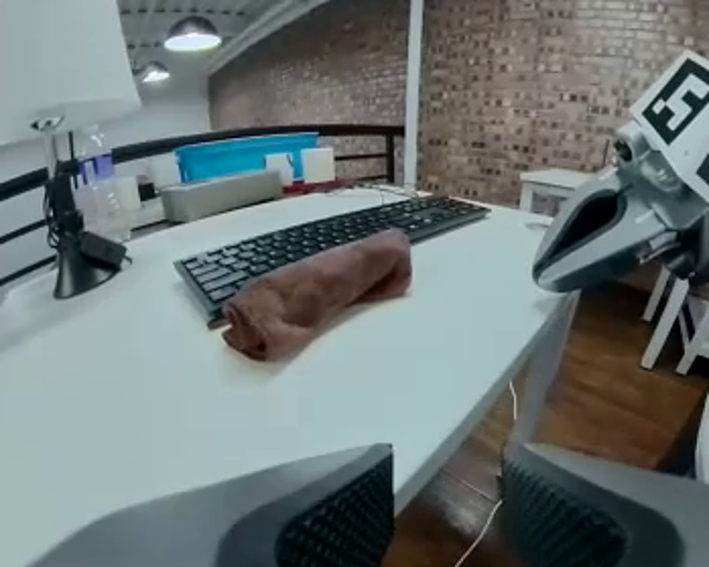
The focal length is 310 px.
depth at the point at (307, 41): 306.5 cm
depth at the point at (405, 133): 233.9 cm
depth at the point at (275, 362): 20.0 cm
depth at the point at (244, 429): 15.4 cm
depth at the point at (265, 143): 88.4 cm
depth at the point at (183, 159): 85.4 cm
